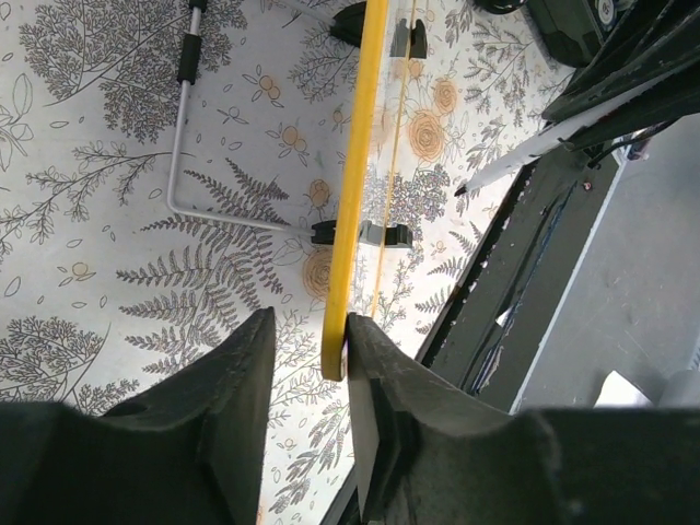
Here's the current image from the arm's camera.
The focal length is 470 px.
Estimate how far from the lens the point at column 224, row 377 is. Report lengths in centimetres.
9.1

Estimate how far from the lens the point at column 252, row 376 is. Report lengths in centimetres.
9.9

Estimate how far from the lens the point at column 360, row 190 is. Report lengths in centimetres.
12.9

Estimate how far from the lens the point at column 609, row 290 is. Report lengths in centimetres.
57.5

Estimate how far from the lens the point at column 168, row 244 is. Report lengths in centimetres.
27.2

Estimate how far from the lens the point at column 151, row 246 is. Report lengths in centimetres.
26.6

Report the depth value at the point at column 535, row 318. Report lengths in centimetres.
48.9

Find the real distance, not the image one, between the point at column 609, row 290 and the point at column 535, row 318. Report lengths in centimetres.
14.9

